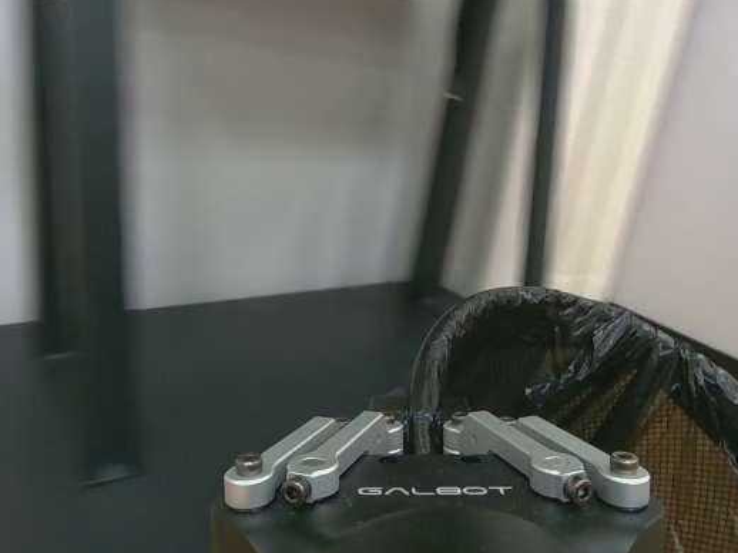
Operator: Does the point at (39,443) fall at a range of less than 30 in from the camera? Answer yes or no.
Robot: Yes
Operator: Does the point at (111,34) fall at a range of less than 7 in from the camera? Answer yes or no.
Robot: No
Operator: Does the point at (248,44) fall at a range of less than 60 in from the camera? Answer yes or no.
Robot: Yes
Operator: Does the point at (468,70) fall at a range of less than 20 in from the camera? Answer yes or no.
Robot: No
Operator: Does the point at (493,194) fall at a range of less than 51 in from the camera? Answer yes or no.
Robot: Yes
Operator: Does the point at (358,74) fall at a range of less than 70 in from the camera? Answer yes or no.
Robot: Yes
